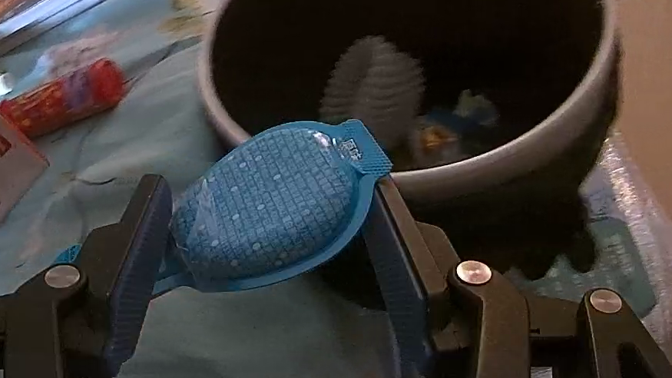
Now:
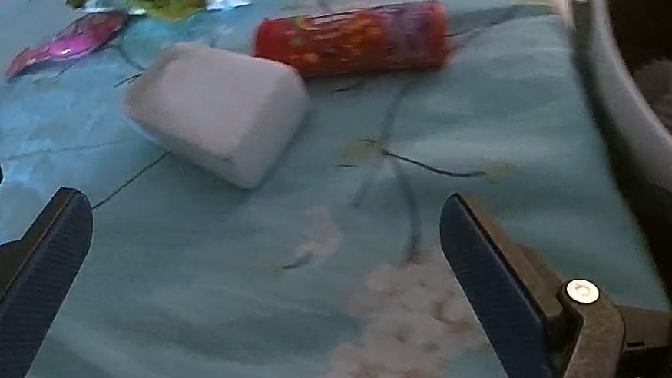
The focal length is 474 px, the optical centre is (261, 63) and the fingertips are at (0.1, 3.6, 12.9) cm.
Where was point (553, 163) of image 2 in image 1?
[161, 159]
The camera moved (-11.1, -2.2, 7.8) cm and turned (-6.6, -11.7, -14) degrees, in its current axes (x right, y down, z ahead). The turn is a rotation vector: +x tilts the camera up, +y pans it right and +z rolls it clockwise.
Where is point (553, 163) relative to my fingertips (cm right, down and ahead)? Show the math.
Match in image 1: (161, 159)
Lens distortion: too large to triangulate
Estimated depth ~ 14.5 cm
Right of the camera ~ 10.6 cm
Down from the camera ~ 3.6 cm
From the fingertips = (right, down, depth) - fingertips = (10.6, 3.6, 14.5) - (0.1, 3.6, 12.9) = (10.5, 0.0, 1.6) cm
Between the fingers? no
